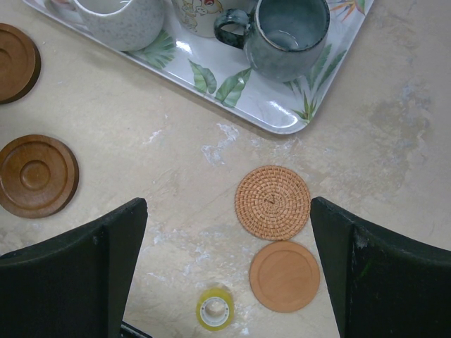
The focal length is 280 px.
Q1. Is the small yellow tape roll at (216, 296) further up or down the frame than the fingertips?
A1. Down

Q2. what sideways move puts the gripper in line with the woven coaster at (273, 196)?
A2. Right by 2.3 inches

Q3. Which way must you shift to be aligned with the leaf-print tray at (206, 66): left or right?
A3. Left

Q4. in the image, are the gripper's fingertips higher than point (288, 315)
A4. Yes

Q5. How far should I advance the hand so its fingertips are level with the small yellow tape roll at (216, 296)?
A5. Approx. 0.6 inches

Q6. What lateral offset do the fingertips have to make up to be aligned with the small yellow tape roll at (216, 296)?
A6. Left by 0.6 inches

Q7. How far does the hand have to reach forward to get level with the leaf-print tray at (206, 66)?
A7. Approx. 10.4 inches

